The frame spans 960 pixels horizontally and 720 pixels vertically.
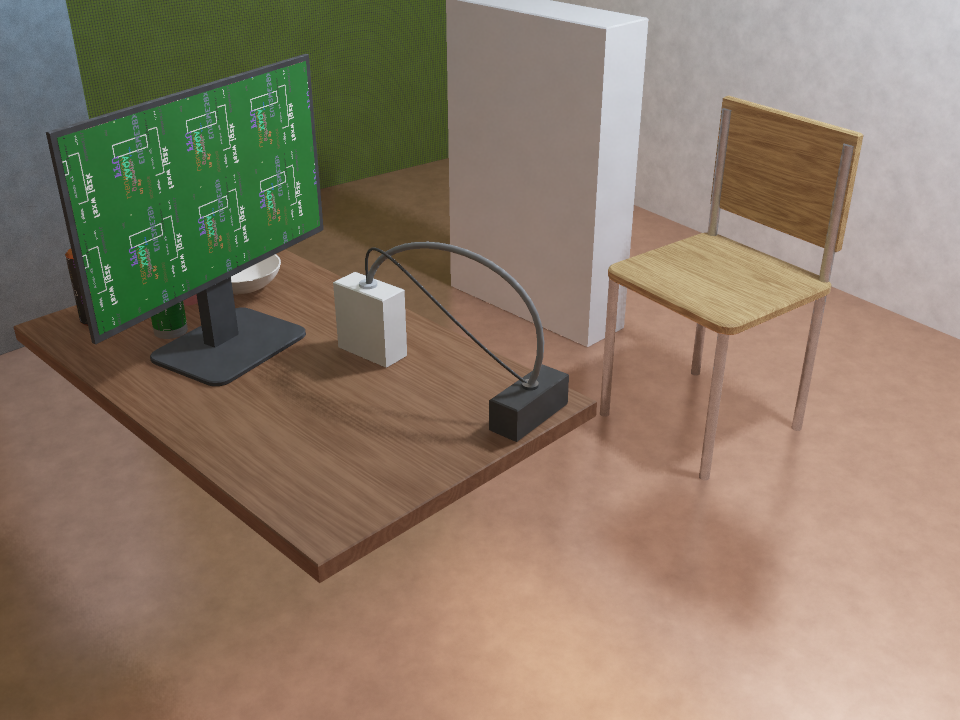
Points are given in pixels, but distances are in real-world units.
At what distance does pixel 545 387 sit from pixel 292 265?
28.29 inches

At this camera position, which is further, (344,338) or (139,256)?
(344,338)

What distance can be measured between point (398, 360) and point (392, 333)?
0.06m

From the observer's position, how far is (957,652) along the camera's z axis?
212.1 centimetres

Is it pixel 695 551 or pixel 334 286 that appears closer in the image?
pixel 334 286

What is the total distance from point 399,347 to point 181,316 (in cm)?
38.7

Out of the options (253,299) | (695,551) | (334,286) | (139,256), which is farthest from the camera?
(695,551)

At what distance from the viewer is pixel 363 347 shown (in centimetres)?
165.1

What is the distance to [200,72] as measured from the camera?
13.002 feet

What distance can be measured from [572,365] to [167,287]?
1.79 m

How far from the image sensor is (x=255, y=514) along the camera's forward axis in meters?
1.31

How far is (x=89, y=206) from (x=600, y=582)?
142.2 centimetres

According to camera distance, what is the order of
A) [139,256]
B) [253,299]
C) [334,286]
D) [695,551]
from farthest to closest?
[695,551]
[253,299]
[334,286]
[139,256]

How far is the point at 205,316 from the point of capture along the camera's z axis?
5.426 ft

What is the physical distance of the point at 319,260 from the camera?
151.24 inches

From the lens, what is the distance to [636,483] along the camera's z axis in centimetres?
262.9

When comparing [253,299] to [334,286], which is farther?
[253,299]

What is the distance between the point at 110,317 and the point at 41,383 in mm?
1796

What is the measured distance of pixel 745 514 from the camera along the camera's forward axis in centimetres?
251.8

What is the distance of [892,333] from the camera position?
3.33 metres

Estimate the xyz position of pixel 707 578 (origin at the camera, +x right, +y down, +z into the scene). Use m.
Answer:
(0.520, 0.500, 2.318)

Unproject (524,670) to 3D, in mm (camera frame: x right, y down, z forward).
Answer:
(91, 637, 2080)

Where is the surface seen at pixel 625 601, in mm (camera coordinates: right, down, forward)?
(324, 537, 2254)
